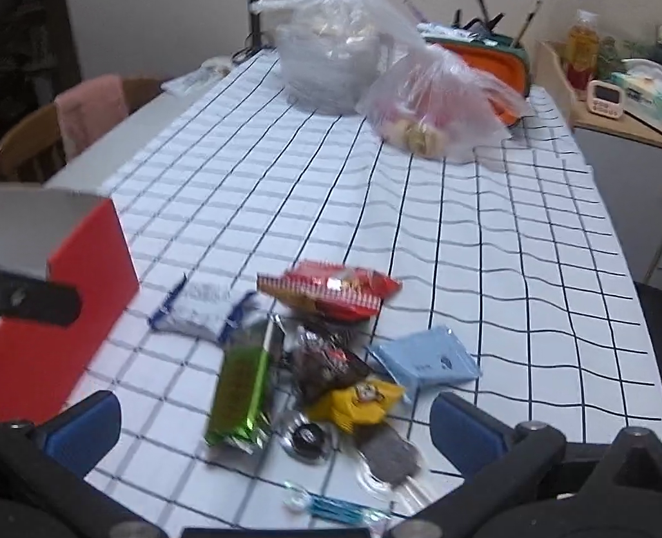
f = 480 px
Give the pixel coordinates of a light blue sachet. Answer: [423, 357]
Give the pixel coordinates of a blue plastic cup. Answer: Can't see any blue plastic cup.
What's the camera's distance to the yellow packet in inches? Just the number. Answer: 12.5
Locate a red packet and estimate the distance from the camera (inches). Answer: [327, 289], 14.7 inches
